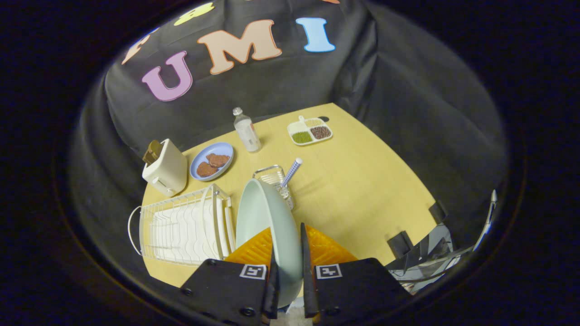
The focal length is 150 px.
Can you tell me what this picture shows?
A gripper with orange fingers holds a pale green dish over a light wooden table with a dish rack, a toaster, a plate of brown food, a bottle and a divided tray, with large colourful letters on the dark cloth behind.
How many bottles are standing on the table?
One bottle.
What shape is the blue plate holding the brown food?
The blue plate is round.
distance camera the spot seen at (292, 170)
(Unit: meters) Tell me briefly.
Around 0.265 m.
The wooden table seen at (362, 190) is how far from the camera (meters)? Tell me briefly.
Approximately 0.365 m.
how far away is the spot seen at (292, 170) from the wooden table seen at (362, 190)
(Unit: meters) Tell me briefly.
approx 0.220 m
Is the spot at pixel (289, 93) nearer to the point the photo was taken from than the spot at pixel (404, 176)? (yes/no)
No
